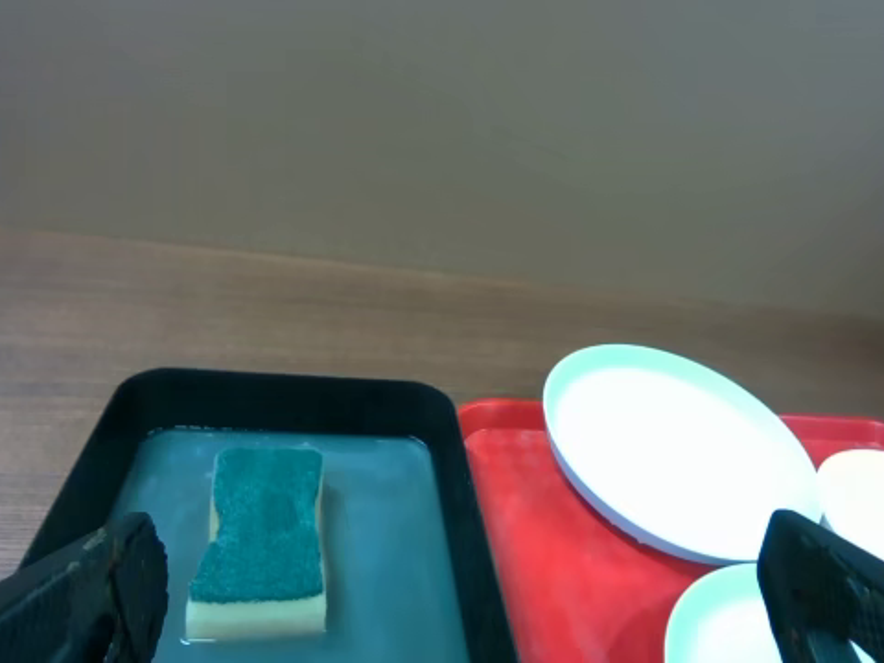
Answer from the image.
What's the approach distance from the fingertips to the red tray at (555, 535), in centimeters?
around 18.2 cm

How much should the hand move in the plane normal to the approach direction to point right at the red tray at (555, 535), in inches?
2.1 in right, 7.0 in down

